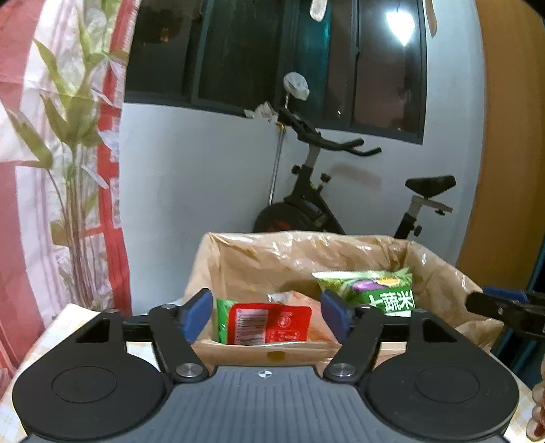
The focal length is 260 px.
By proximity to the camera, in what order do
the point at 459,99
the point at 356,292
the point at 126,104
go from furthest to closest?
the point at 459,99, the point at 126,104, the point at 356,292

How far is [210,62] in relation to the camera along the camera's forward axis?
4.109 feet

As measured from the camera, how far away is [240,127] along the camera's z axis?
139.3 centimetres

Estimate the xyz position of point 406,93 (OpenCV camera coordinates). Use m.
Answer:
(0.785, -0.753, 1.227)

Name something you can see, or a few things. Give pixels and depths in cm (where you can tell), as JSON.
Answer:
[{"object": "exercise bike", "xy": [316, 202], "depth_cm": 132.0}, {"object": "cardboard box", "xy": [264, 353], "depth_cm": 12.6}, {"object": "red snack packet", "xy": [271, 325]}, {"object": "green rice cracker bag", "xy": [375, 287], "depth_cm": 25.9}, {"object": "clear plastic bag", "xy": [306, 254]}, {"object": "small green packet", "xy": [223, 320]}]

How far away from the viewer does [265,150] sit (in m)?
1.604

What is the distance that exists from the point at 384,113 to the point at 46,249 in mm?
1654

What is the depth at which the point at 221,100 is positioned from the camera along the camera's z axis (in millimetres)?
1376

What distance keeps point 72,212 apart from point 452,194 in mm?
1514

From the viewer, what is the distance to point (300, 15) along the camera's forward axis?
1.562 m

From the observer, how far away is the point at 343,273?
0.286 meters

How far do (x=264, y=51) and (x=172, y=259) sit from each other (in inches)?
58.92

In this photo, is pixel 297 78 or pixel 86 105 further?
pixel 297 78

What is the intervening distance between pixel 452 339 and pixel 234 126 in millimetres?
1434

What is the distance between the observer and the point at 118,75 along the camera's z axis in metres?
0.519

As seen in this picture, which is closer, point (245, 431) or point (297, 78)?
point (245, 431)

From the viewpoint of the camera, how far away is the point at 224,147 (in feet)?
4.356

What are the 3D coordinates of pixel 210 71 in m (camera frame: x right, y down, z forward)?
(-0.343, -0.857, 1.269)
